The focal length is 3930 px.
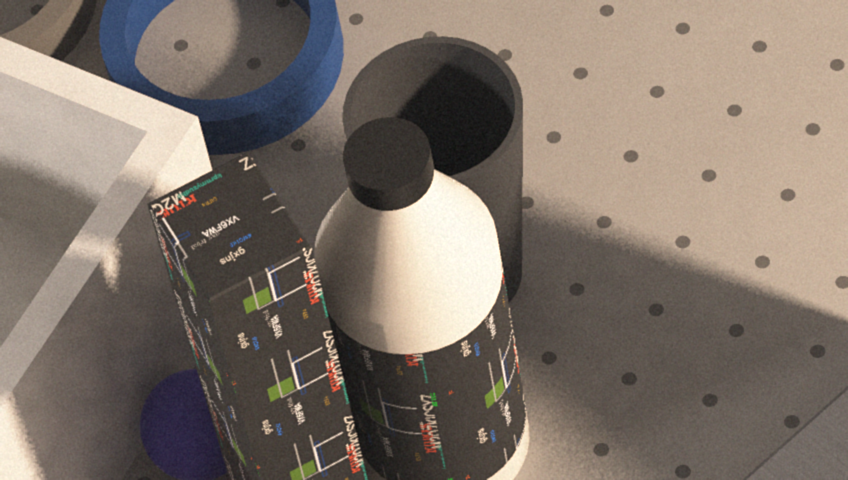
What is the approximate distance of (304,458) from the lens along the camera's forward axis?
139.7 centimetres

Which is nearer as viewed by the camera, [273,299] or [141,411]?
[273,299]

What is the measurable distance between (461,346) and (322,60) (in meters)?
0.220

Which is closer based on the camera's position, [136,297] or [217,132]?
[136,297]

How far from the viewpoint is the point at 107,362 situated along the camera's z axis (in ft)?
4.766

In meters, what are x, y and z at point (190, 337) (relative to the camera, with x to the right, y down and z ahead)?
(-0.082, 0.034, 1.380)

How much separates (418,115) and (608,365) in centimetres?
12.1

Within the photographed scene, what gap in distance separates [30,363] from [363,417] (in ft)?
0.423

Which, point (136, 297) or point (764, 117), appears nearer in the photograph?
point (136, 297)

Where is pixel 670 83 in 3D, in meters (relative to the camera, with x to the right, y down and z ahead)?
(0.099, -0.063, 1.577)

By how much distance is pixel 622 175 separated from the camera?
5.102 ft

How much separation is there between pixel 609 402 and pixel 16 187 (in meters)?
0.249

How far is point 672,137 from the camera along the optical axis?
156.2 centimetres

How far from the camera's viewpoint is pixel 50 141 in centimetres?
149.2

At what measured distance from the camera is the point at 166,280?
147.3cm

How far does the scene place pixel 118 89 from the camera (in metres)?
1.455

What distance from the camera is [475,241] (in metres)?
1.370
